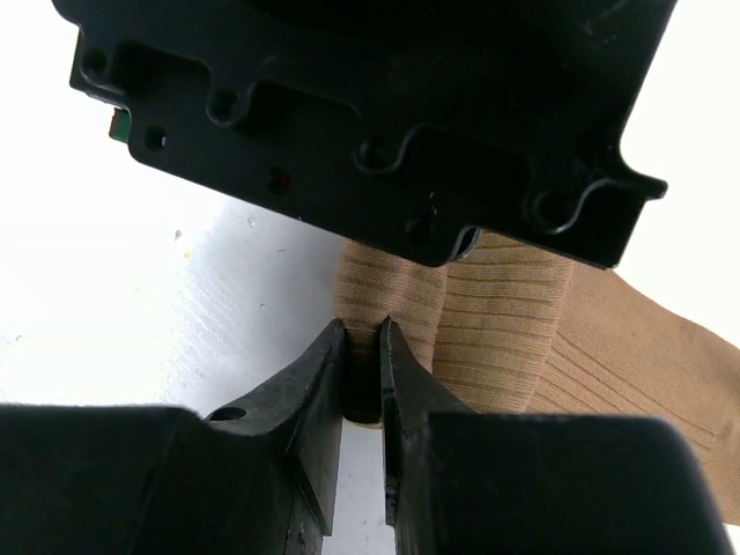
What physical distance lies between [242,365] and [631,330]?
6.28 inches

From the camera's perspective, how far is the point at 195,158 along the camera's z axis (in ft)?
0.206

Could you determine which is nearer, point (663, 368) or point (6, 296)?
point (6, 296)

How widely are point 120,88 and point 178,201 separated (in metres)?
0.092

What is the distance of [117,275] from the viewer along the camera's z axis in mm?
141

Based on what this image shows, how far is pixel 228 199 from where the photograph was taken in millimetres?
153

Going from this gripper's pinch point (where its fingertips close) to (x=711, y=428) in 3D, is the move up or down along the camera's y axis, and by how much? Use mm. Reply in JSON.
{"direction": "down", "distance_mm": 50}

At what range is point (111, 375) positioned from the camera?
13.7 cm

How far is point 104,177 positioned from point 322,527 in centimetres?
12.3

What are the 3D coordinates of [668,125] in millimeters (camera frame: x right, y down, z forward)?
(142, -73, 220)

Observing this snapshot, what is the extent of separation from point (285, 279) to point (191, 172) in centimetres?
9.4

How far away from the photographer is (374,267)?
0.451ft

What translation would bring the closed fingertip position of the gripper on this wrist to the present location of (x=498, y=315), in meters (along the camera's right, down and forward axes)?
(0.048, -0.004, 0.012)

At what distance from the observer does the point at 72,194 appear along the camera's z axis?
13.9 cm

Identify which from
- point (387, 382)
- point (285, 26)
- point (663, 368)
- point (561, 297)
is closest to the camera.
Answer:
point (285, 26)

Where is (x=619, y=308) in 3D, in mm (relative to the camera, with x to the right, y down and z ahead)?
(102, 14, 193)

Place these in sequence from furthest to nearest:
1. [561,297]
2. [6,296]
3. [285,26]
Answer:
[561,297] → [6,296] → [285,26]

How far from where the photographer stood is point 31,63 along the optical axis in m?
0.140

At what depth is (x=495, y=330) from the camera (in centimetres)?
16.0

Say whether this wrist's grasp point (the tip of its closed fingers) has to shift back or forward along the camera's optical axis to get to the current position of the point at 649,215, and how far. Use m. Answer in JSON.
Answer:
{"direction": "forward", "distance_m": 0.060}

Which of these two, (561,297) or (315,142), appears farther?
(561,297)

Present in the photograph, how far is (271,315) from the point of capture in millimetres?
153

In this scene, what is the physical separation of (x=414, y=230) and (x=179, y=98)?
37mm

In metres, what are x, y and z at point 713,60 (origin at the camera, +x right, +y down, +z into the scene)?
(0.176, -0.113, 0.236)

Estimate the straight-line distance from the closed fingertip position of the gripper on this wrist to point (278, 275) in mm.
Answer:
35

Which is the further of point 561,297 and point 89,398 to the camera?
point 561,297
